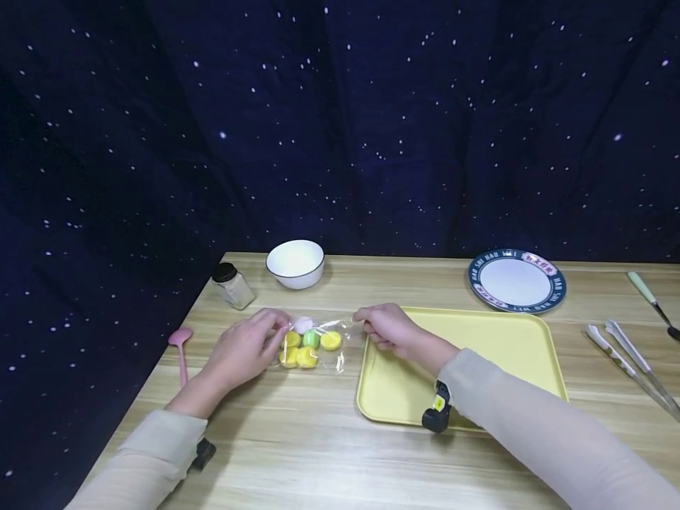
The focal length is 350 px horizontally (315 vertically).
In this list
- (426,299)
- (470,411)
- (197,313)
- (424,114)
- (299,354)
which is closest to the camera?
(470,411)

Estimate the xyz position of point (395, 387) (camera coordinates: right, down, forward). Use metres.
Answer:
(0.086, 0.227, 0.529)

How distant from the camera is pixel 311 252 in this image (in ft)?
2.304

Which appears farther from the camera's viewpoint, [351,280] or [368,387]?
[351,280]

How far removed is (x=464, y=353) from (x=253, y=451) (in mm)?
332

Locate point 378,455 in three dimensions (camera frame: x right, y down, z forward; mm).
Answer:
(53, 303, 469)

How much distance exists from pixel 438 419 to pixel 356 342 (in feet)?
0.664

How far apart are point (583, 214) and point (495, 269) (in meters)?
0.191

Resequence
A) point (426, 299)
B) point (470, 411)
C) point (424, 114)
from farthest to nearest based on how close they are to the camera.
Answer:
point (426, 299) → point (424, 114) → point (470, 411)

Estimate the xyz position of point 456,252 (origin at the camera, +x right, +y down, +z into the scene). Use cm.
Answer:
(25.3, -0.7, 73.0)

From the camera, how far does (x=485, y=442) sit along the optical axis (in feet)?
1.491

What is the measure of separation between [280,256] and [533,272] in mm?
505

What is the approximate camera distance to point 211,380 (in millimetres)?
472

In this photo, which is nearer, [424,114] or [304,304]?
[424,114]

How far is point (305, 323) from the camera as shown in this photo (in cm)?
62.4

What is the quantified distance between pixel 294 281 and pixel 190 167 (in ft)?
0.964

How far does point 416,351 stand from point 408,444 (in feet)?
0.459

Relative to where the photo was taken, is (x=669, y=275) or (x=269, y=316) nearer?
(x=269, y=316)

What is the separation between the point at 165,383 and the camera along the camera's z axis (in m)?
0.605

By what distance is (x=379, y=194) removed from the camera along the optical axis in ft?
2.024

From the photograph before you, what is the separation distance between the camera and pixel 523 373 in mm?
499

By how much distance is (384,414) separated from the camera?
50.4cm

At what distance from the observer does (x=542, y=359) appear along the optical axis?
513 millimetres
